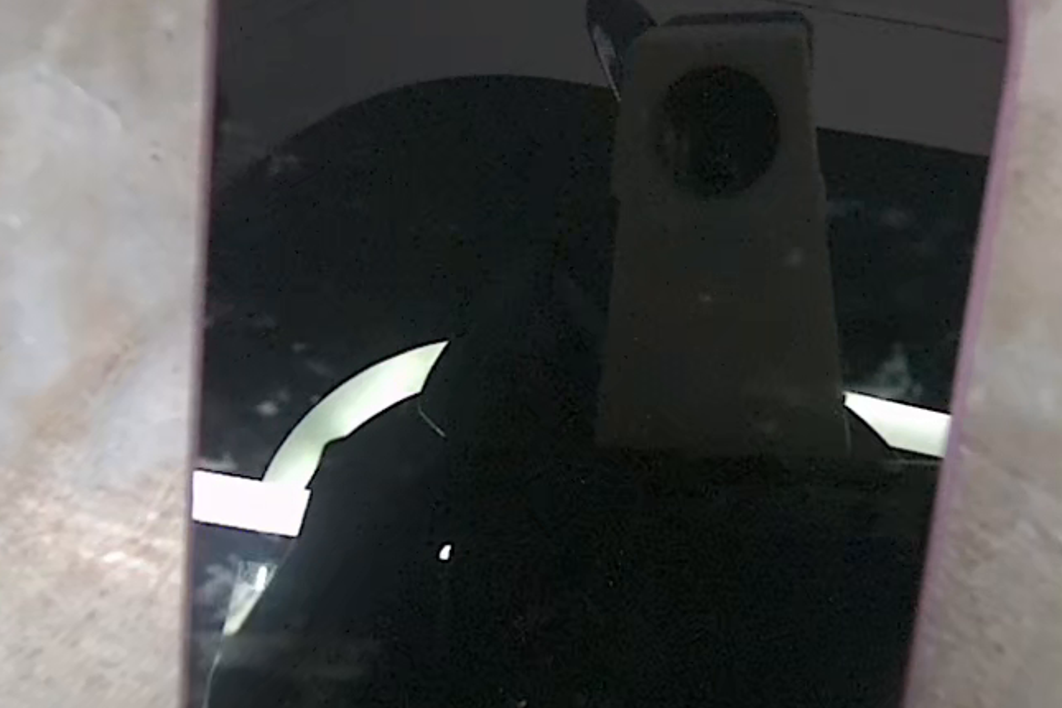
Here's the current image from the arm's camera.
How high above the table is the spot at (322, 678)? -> It's 0.0 inches up.
